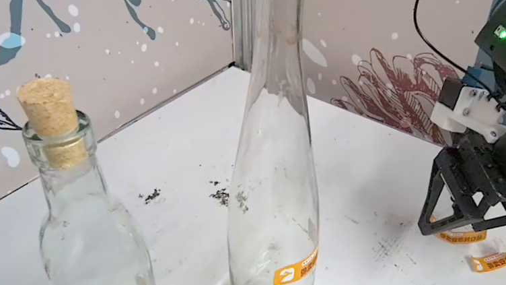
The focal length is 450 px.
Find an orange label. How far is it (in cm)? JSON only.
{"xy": [295, 271], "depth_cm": 35.4}
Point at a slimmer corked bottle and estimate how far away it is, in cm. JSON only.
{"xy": [93, 246], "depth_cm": 24.1}
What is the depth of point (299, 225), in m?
0.34
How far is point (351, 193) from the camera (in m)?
0.60
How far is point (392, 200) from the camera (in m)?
0.60
